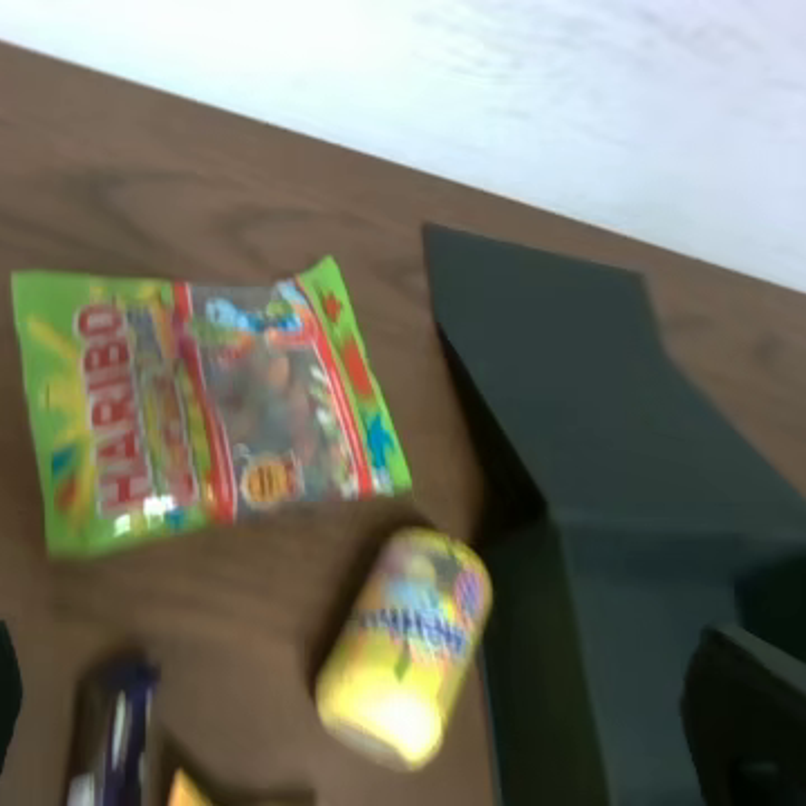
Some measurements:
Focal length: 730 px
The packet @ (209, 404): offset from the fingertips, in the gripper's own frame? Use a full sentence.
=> The hand-frame displacement from the fingertips to the packet @ (209, 404) is 6.8cm to the left, 8.8cm down and 25.6cm forward.
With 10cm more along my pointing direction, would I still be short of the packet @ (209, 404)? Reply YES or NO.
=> YES
